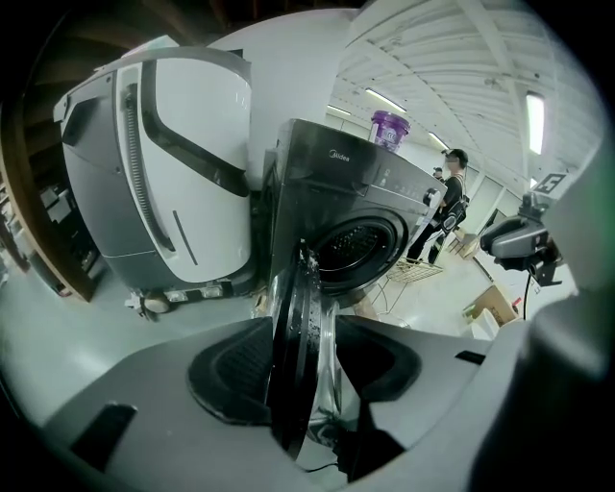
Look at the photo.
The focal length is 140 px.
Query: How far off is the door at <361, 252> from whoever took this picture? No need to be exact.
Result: 642 millimetres
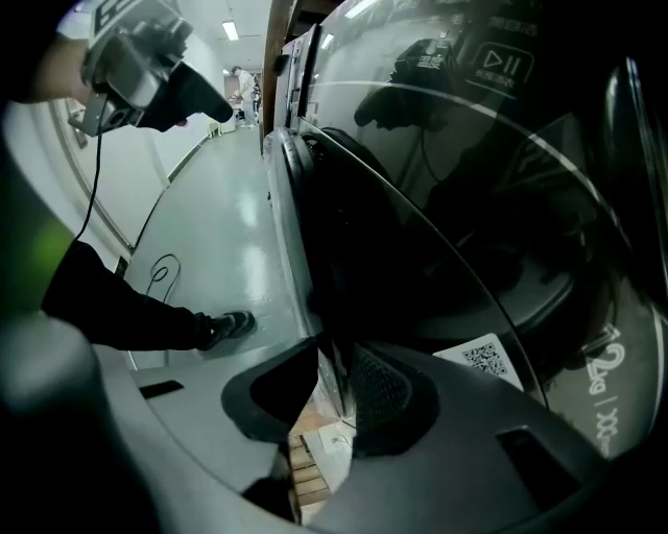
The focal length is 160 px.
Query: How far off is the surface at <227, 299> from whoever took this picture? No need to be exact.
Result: 695 millimetres
